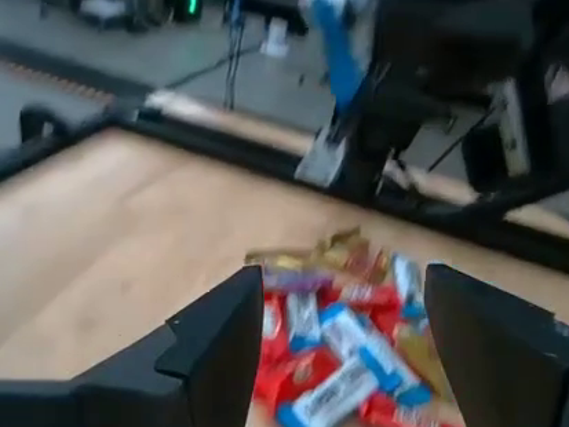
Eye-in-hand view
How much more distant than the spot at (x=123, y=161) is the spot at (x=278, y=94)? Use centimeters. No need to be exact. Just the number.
292
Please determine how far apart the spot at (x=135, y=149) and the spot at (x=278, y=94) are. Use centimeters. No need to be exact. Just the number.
302
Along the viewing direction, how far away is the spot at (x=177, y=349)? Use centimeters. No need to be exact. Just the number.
7
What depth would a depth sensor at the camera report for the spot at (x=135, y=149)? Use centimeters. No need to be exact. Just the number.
62
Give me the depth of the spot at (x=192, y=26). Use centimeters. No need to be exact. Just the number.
471
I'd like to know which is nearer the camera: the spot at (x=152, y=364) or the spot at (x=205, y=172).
spot at (x=152, y=364)
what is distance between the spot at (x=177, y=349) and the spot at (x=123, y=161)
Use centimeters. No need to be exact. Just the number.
56
